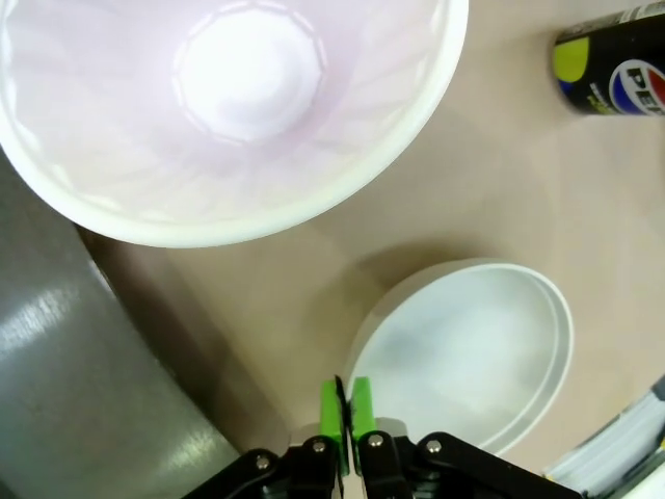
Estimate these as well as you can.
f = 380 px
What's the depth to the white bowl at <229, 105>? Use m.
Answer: Estimated at 0.146 m.
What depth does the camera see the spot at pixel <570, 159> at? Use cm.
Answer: Approximately 17.3 cm.
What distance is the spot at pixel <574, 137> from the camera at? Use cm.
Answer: Approximately 17.0 cm.
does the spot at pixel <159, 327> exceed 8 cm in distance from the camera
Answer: Yes
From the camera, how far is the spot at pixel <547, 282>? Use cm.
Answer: 12.8 cm.
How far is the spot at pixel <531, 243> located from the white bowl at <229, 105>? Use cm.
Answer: Close to 16.5 cm.
